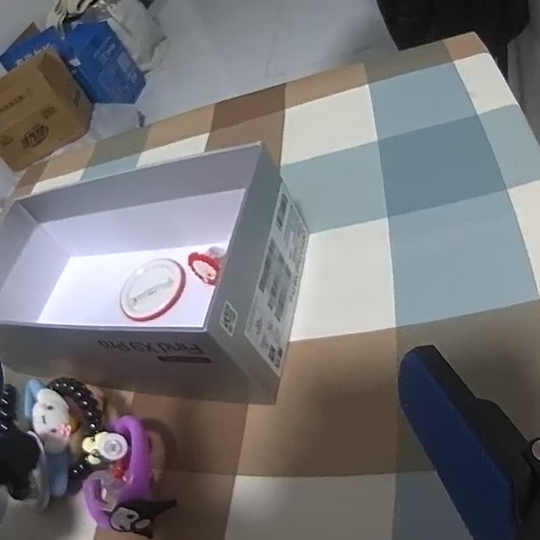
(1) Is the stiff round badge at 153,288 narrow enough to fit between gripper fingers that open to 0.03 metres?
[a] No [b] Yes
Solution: [a]
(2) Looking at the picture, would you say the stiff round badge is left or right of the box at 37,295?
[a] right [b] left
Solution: [a]
